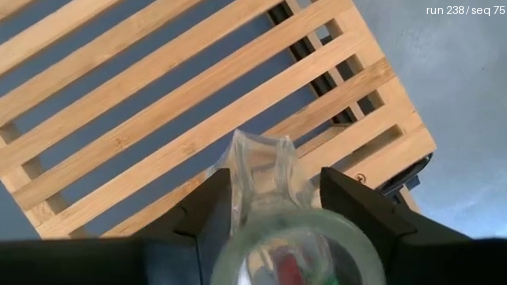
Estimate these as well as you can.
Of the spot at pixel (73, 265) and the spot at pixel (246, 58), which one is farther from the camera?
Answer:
spot at pixel (246, 58)
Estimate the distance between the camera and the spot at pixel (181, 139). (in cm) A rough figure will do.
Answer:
18
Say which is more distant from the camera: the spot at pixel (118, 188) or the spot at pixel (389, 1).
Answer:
spot at pixel (389, 1)
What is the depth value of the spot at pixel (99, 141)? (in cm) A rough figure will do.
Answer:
18
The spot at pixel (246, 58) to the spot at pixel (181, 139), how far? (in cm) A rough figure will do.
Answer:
7
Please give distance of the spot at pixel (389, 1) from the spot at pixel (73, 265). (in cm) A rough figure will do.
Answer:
142
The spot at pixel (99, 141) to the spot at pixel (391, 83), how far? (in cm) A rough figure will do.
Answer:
19
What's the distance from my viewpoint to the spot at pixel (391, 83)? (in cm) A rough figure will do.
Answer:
18
